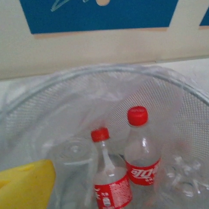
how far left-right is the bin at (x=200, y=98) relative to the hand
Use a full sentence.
Measured left/right from the fingertips, the bin at (x=200, y=98) sits 3.2 inches right.
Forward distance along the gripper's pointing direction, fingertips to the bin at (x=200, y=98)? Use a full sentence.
To be level with the bin at (x=200, y=98), the gripper must still advance 4.6 inches.
